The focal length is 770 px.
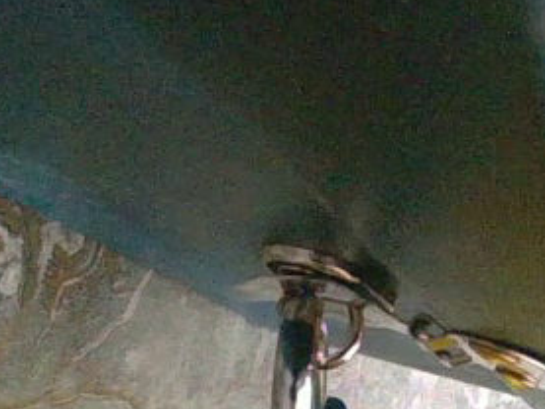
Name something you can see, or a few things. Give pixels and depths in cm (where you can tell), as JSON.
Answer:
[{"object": "small bluish-grey metal padlock", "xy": [298, 386], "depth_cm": 8.4}, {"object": "silvery ring", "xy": [315, 278]}]

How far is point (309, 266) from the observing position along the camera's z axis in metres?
0.10

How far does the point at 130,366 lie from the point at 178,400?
0.02 metres

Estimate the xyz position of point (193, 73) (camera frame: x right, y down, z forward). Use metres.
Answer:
(-0.006, -0.010, 0.060)

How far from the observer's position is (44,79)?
0.07 meters

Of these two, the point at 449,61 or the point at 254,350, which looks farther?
the point at 254,350

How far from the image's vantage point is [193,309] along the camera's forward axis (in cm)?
14.4

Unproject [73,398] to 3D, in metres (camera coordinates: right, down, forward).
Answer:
(-0.031, 0.030, 0.119)

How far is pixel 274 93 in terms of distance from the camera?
2.37 inches

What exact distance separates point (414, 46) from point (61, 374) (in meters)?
0.09

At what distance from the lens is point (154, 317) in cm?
13.4

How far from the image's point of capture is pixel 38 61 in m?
0.07

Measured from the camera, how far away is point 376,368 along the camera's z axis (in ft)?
0.79

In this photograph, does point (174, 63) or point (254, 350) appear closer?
point (174, 63)

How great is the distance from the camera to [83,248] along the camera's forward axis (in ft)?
0.38

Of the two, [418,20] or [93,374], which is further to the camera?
[93,374]

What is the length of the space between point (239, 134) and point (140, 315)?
0.07m

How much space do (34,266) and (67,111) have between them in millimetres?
41
